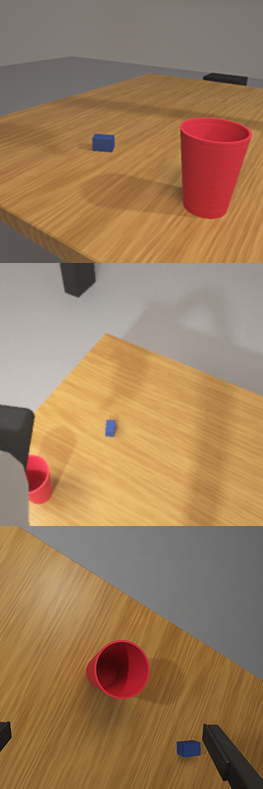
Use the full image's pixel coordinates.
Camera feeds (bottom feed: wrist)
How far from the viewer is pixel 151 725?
19.80 inches

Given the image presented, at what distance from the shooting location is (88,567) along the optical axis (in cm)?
115.7

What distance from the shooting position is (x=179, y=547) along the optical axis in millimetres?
1356

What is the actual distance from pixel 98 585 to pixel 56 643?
138mm

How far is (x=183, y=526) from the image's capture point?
4.521ft

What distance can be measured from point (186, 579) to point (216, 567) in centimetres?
21.6

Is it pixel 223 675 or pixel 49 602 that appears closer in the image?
pixel 49 602

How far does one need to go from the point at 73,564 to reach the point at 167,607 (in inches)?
34.67

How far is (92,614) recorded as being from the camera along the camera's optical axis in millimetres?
476

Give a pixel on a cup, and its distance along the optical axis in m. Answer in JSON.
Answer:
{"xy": [119, 669], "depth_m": 0.468}

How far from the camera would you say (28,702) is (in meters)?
0.422

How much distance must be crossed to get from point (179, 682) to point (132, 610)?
17.7 centimetres

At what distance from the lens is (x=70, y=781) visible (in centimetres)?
43.7

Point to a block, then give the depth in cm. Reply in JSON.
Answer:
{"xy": [188, 748], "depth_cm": 50.0}

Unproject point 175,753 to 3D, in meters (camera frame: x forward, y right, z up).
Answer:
(0.518, 0.088, -0.192)

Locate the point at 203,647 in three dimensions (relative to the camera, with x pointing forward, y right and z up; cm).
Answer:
(56.5, 15.6, 2.2)

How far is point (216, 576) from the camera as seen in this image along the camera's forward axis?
1433 mm
